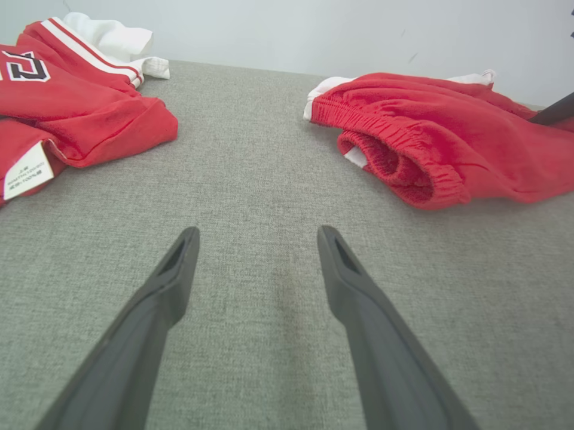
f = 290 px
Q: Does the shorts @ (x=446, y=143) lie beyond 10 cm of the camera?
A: yep
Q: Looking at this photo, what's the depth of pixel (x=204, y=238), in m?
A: About 0.155 m from the camera.
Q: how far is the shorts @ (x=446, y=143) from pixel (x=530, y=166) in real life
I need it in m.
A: About 0.066 m.
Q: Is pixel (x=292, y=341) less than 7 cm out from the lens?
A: nope
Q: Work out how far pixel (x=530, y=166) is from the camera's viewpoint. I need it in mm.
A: Depth: 198 mm.
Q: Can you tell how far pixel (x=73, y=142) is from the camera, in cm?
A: Close to 16.6 cm.
